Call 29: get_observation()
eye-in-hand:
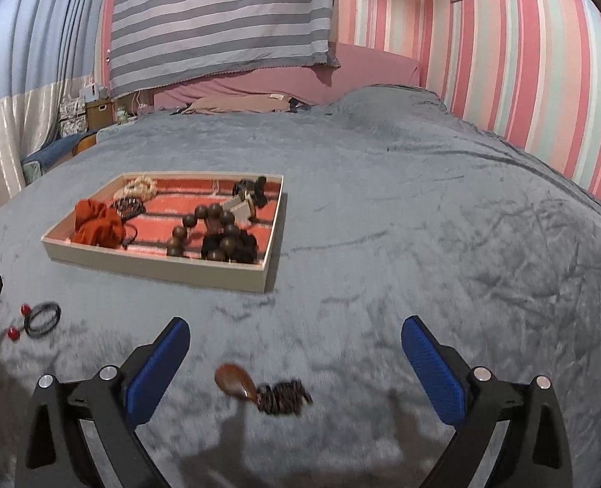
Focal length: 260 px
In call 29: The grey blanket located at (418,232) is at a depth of 13.1 inches.
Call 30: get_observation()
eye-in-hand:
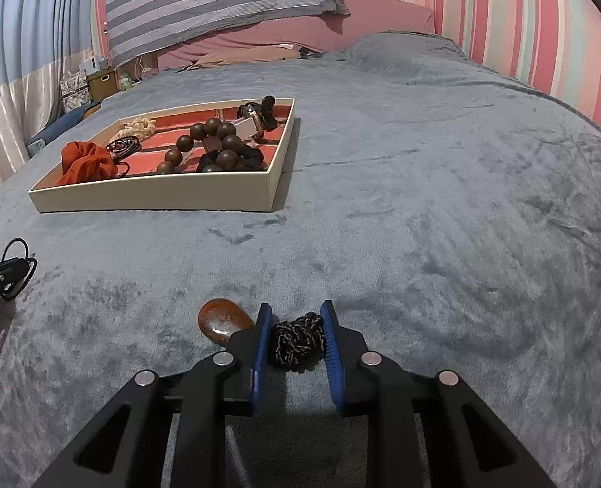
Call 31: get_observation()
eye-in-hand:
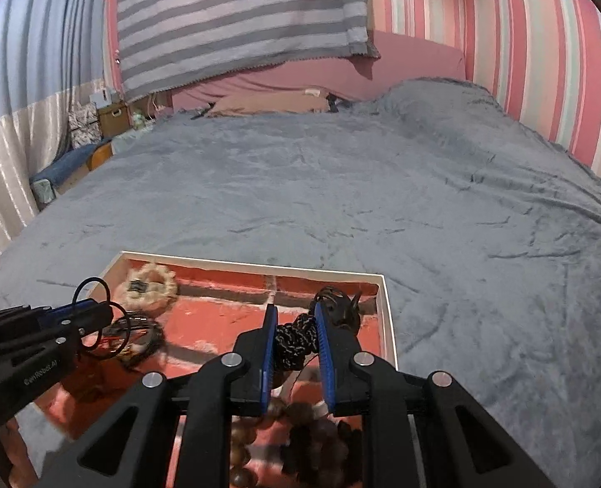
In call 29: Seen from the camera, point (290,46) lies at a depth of 54.7 inches.
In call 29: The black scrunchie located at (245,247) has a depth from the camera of 11.0 inches.
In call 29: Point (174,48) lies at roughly 50.7 inches from the camera.
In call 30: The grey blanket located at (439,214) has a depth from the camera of 6.9 inches.
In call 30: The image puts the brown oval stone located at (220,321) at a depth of 4.8 inches.
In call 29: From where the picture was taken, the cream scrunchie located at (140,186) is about 14.7 inches away.
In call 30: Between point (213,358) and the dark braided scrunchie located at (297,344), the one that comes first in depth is point (213,358).
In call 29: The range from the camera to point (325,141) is 31.6 inches.
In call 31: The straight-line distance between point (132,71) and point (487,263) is 84.4 inches.
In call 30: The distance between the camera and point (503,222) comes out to 6.4 inches.
